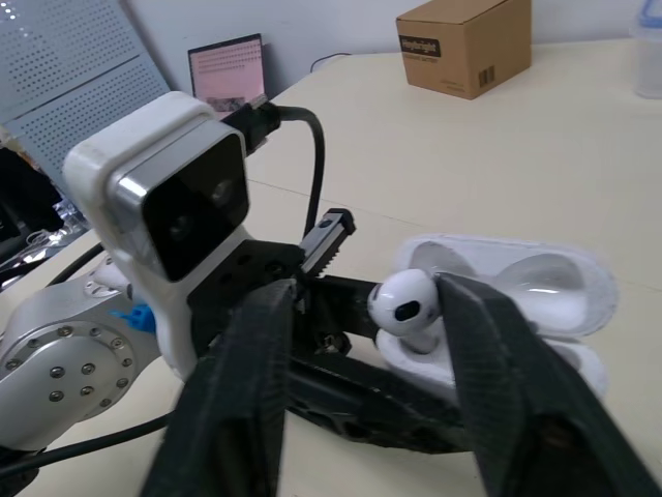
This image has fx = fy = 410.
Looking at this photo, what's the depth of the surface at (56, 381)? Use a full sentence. The camera sees the surface at (56, 381) at a depth of 18.9cm.
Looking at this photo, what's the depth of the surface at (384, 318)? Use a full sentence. The camera sees the surface at (384, 318) at a depth of 9.9cm.
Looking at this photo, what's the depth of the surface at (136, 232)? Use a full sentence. The camera sees the surface at (136, 232) at a depth of 11.9cm.
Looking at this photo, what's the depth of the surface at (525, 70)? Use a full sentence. The camera sees the surface at (525, 70) at a depth of 52.9cm.
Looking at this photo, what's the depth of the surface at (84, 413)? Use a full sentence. The camera sees the surface at (84, 413) at a depth of 20.5cm.
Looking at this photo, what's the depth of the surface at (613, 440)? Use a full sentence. The camera sees the surface at (613, 440) at a depth of 5.7cm.
